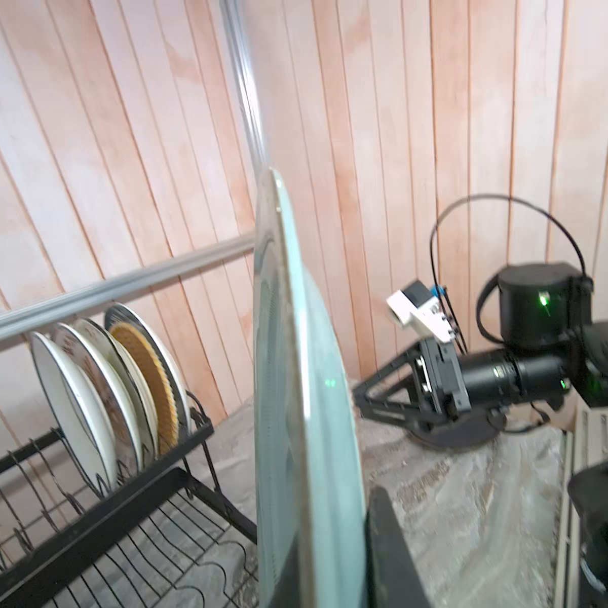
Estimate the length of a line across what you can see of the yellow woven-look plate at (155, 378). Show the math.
True size ≈ 15.4 cm
Edge pixels: (125, 322), (175, 444)
Size in pixels = √((175 − 125)² + (444 − 322)²) = 132 px
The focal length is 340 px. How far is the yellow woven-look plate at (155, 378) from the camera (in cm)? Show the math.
Depth = focal length × true size ÷ size in pixels = 340 × 15.4 ÷ 132 = 39.7 cm
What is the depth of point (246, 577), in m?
0.50
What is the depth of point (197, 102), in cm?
75.5
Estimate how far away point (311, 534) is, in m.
0.06
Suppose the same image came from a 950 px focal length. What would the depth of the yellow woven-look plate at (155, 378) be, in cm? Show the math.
Depth = focal length × true size ÷ size in pixels = 950 × 15.4 ÷ 132 = 110.8 cm
